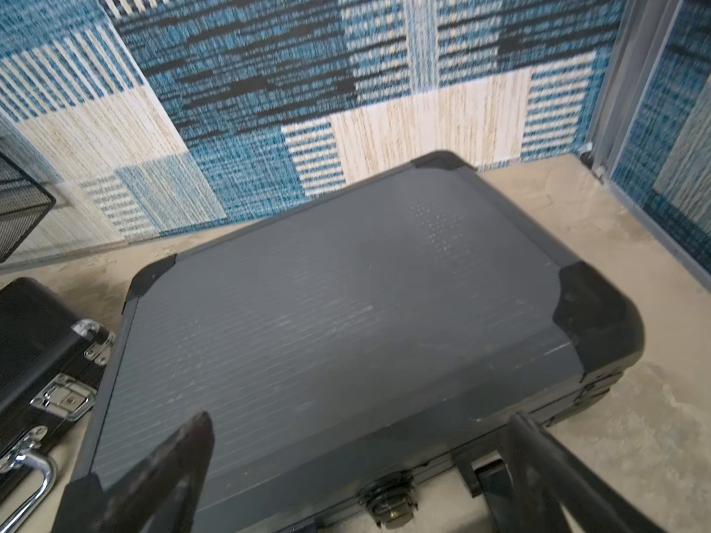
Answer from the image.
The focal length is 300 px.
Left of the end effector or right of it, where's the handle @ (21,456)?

left

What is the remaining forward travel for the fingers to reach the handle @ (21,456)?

9.4 centimetres

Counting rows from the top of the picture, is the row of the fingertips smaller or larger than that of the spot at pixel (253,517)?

smaller

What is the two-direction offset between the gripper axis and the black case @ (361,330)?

0.1 centimetres left, 2.4 centimetres down

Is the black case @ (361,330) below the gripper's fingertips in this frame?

no

